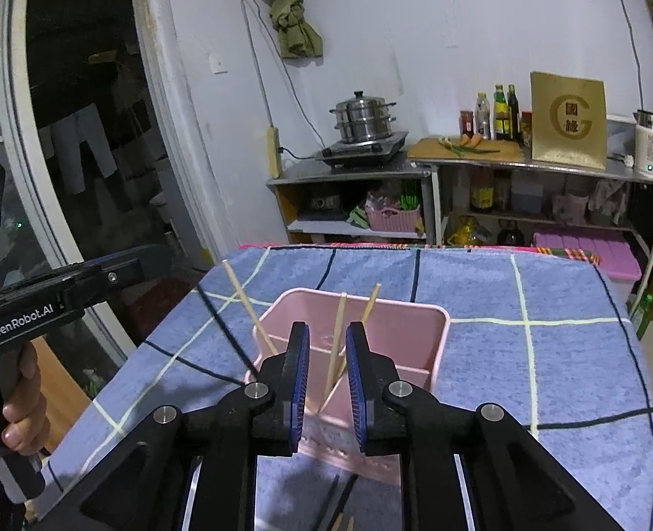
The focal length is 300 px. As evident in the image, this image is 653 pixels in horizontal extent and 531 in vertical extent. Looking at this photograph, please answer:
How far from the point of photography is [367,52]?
1231mm

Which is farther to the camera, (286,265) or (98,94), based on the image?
(98,94)

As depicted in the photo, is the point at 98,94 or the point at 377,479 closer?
the point at 377,479

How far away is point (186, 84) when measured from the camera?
0.910 m

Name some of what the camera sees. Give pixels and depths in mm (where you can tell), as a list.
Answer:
- cloth (546, 368): 262 mm
- wooden chopstick (338, 328)

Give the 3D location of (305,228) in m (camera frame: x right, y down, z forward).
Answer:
(-0.101, -0.180, 1.457)

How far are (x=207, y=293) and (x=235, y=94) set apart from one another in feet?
3.159

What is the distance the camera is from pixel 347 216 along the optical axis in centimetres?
138.6

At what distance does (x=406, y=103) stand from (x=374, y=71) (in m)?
0.231

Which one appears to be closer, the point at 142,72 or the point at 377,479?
the point at 377,479

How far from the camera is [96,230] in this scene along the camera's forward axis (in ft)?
7.612

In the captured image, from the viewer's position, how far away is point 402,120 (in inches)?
53.62

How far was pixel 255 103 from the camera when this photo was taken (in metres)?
1.193

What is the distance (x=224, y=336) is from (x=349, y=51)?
149.5 cm

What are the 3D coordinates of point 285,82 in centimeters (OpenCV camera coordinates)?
(-21.0, -94.2, 133.5)

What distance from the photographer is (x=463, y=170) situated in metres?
1.220

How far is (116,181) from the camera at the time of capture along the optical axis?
2.454 m

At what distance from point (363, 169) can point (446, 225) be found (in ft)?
1.587
